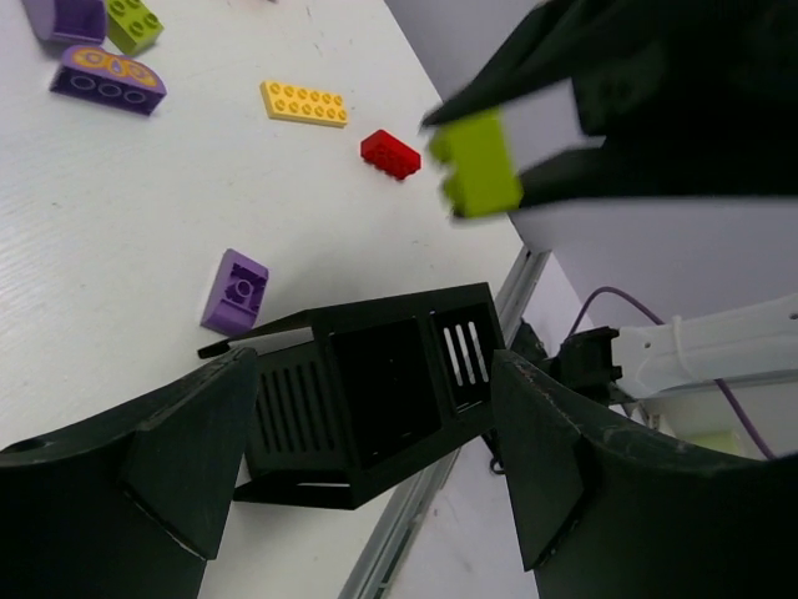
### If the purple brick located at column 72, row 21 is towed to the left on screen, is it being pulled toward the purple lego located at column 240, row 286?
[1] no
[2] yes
1

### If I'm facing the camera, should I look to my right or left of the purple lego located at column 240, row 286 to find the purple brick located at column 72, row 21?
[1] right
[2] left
1

